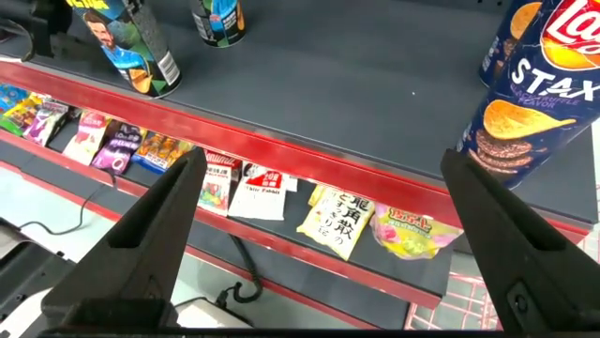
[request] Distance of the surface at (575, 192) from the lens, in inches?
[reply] 11.1 inches.
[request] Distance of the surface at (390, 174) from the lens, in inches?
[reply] 12.4 inches.
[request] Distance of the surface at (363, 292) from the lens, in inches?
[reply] 39.8 inches.
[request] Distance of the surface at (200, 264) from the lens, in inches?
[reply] 48.7 inches.
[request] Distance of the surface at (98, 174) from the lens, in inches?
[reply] 35.1 inches.
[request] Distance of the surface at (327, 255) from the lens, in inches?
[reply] 27.3 inches.
